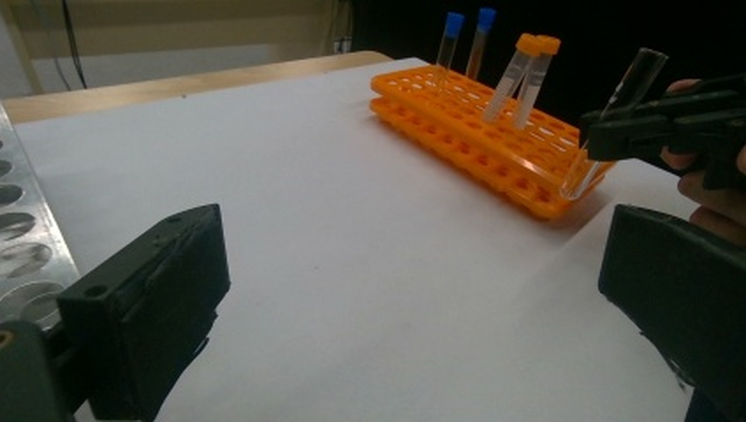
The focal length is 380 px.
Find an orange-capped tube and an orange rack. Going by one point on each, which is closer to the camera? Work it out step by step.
Orange-capped tube: pixel (526, 53), depth ≈ 32.3 cm
Orange rack: pixel (431, 104), depth ≈ 39.2 cm
Depths: 32.3 < 39.2
Closer: orange-capped tube
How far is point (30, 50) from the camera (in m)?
1.20
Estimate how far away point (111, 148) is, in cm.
32.8
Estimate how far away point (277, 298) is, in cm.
23.7
